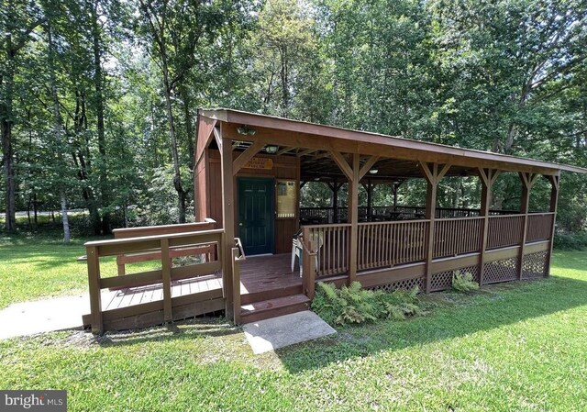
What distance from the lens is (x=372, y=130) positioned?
1359 centimetres

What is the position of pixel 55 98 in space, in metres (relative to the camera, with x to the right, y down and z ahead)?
(-10.59, -4.78, 11.32)

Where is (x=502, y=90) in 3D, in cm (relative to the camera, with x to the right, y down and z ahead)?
(918, -508, 1119)

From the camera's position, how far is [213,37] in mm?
11539

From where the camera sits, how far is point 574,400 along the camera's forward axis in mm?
2586

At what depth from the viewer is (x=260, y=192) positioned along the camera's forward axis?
20.4 ft

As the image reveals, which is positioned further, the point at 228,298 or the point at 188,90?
the point at 188,90

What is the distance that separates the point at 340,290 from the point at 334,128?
2810 millimetres

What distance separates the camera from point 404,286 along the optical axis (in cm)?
561

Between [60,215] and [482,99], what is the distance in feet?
85.5

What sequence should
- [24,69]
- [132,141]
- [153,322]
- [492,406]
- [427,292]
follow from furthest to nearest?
[132,141] > [24,69] > [427,292] > [153,322] > [492,406]

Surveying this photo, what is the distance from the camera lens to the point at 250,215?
6.16 metres

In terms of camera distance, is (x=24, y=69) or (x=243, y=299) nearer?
(x=243, y=299)

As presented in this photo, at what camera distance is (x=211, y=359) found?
2939mm

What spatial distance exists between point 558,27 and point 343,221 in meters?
13.5

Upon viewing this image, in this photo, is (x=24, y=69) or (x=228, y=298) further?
(x=24, y=69)

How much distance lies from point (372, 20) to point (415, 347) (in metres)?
15.7

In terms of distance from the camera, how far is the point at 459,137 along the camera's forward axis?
11977mm

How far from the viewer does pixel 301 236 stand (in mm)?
4656

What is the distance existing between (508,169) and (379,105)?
816 centimetres

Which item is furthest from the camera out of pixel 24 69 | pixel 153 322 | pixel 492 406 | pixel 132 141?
pixel 132 141

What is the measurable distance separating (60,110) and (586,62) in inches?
1034

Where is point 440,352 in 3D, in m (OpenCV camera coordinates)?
(1.90, 1.89, 3.28)
